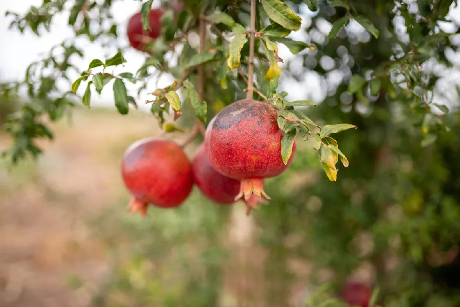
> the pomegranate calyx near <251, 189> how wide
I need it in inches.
0.9 in
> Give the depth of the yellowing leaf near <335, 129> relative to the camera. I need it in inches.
18.1 in
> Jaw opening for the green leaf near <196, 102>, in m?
0.015 m
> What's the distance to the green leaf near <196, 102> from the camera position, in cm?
54.6 cm
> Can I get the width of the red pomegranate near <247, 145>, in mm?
81 mm
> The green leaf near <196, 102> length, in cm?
4.7 cm
